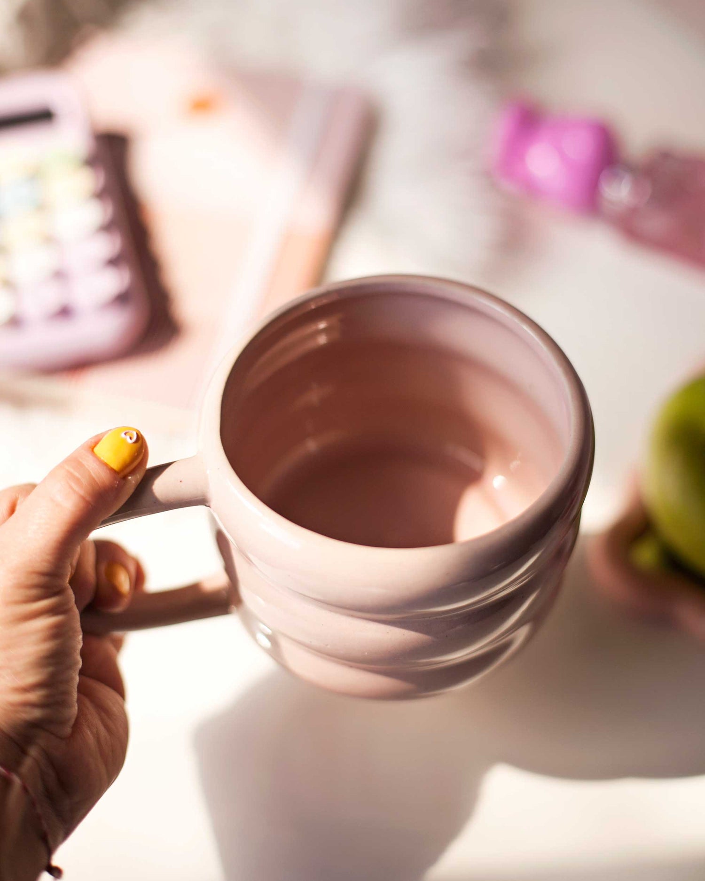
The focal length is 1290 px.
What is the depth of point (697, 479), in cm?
38.0
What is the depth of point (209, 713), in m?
0.377
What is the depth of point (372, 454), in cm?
39.6
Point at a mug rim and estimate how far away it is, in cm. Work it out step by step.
Position in the image: (483, 543)
Edges: (205, 398), (591, 451)
Size in pixels = sqrt((591 - 205)^2 + (451 - 398)^2) = 390 px
Real size: about 9.0 cm
Distance from the camera = focal length * real size / size in pixels = 1290 * 9.0 / 390 = 29.8 cm
